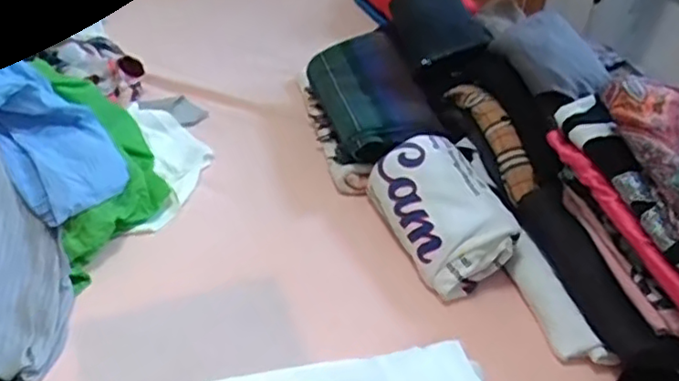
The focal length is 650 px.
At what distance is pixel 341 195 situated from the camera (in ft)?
3.444

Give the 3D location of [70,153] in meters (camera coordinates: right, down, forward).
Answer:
(-0.371, -0.051, 0.898)

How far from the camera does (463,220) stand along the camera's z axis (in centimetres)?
89.9

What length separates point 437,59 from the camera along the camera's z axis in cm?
111.0

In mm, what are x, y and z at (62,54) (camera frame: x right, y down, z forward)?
(-484, -238, 1136)

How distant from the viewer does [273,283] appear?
897 mm

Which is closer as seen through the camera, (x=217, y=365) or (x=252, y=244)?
(x=217, y=365)

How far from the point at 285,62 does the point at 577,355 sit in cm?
144.7

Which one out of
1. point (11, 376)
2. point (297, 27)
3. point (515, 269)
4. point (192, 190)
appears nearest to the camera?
point (11, 376)

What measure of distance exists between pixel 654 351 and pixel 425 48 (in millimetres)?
615

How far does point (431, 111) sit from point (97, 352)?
63.8 cm

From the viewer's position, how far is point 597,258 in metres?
0.850

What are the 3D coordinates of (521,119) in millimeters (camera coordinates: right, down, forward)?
(276, -107, 984)

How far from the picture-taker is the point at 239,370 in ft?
2.569

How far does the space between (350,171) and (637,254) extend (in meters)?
0.436

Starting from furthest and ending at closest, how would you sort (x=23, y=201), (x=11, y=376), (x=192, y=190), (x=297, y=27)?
1. (x=297, y=27)
2. (x=192, y=190)
3. (x=23, y=201)
4. (x=11, y=376)

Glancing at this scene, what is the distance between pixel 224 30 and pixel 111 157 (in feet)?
4.079

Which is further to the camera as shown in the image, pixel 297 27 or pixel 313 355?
pixel 297 27

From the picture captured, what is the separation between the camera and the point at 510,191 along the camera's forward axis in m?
0.989

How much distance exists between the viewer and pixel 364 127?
1.031 meters

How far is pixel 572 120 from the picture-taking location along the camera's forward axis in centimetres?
89.9

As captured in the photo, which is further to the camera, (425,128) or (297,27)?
(297,27)

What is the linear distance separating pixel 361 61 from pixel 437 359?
0.602m
